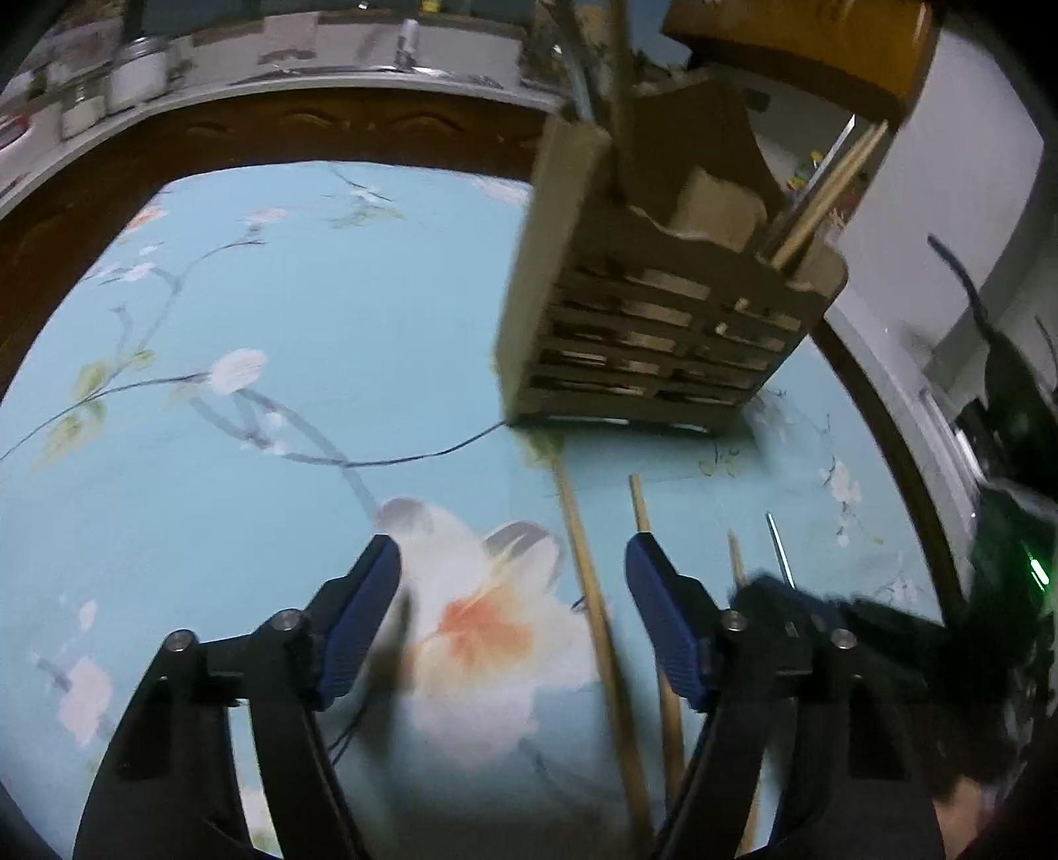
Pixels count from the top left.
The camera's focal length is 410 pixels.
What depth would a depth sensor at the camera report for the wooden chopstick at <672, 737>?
Depth: 12.3 centimetres.
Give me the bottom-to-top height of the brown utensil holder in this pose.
It's 12.9 centimetres tall.
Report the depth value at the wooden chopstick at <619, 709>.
About 12.9 centimetres.
